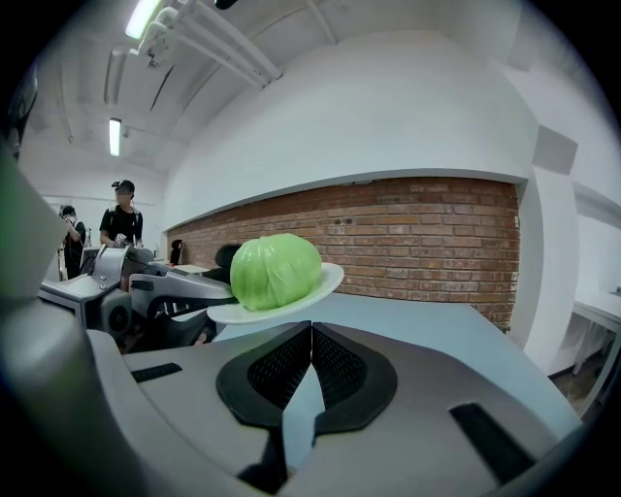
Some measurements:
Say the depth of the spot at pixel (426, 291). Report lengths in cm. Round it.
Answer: 63 cm
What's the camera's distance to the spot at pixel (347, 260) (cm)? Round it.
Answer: 83 cm
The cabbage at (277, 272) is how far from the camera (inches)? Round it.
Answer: 4 in
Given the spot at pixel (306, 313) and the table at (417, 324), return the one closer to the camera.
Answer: the table at (417, 324)
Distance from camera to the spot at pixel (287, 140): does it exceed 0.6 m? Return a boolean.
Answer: true
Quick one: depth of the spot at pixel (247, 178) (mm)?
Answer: 1050 mm
